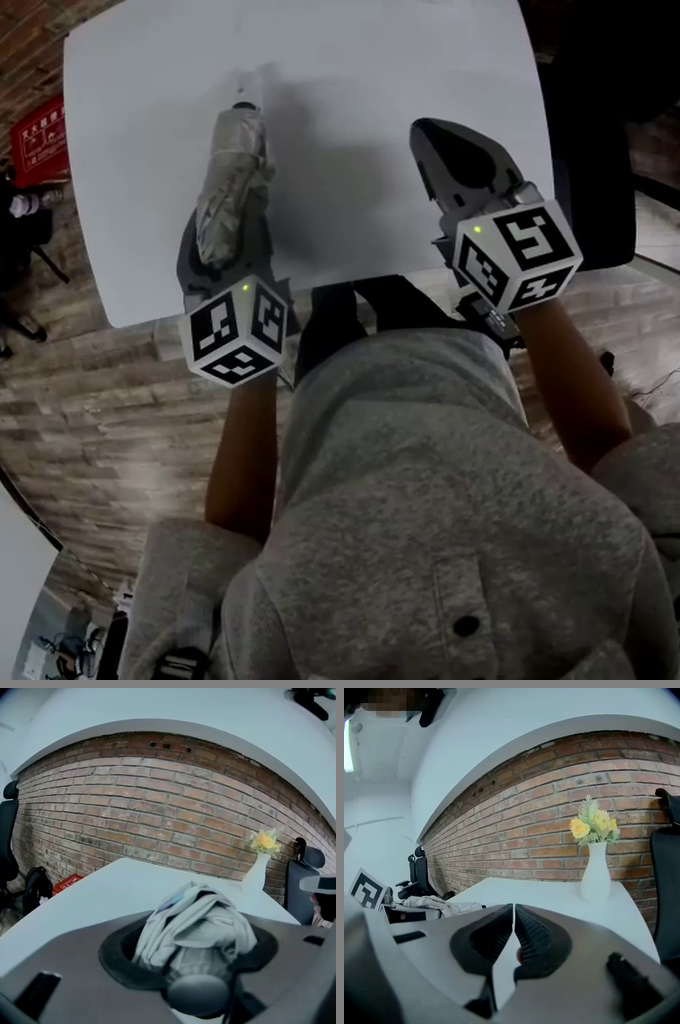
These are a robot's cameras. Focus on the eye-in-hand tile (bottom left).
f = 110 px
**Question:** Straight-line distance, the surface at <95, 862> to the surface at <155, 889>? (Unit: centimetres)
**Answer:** That's roughly 49 centimetres.

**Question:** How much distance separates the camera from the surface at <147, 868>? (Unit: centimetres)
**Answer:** 51 centimetres from the camera.

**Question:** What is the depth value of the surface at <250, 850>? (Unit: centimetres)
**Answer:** Approximately 48 centimetres.

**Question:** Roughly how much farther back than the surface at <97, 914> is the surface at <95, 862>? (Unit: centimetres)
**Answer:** The surface at <95, 862> is farther by 41 centimetres.

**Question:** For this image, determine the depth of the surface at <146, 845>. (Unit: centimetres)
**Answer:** Somewhere near 55 centimetres.

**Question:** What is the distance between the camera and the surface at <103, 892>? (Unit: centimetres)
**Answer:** Close to 29 centimetres.

